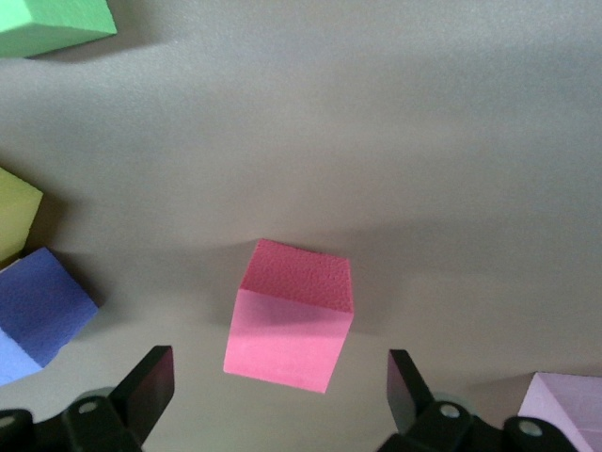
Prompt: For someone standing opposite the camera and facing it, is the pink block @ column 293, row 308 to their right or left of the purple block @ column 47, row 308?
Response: Left

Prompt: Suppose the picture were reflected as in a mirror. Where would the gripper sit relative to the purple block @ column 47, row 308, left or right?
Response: Left

